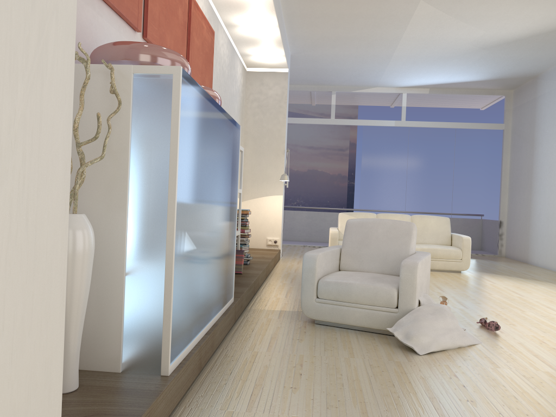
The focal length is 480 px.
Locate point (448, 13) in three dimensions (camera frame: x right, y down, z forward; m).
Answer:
(2.27, -2.60, 6.41)

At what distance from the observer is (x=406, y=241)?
4160 millimetres

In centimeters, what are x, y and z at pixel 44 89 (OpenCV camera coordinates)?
(-51, -26, 106)

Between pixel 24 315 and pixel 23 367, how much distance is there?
112 mm

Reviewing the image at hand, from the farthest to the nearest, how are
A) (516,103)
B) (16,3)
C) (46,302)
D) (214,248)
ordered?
(516,103) > (214,248) > (46,302) > (16,3)

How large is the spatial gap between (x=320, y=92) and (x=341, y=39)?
3.30 m

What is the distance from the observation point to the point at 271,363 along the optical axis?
289cm

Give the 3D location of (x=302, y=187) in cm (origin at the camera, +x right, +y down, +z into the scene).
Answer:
(85, -74, 1651)

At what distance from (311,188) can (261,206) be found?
28.4ft

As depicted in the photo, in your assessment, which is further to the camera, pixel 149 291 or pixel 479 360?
pixel 479 360

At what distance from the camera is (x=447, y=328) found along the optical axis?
135 inches

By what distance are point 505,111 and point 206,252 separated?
31.2 feet

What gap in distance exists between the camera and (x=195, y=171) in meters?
2.49

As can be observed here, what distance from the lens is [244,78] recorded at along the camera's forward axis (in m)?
8.01

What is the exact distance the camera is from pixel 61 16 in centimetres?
111

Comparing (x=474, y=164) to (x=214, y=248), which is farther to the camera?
(x=474, y=164)

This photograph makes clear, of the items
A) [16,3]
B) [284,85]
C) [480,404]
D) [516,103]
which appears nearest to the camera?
[16,3]

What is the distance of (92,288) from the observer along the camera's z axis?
219 centimetres

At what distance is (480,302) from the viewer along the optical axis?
5.09 meters

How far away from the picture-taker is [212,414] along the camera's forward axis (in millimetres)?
2170

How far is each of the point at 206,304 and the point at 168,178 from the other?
100 centimetres

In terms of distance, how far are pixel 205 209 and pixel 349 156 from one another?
15982 millimetres

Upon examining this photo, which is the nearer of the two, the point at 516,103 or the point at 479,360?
the point at 479,360
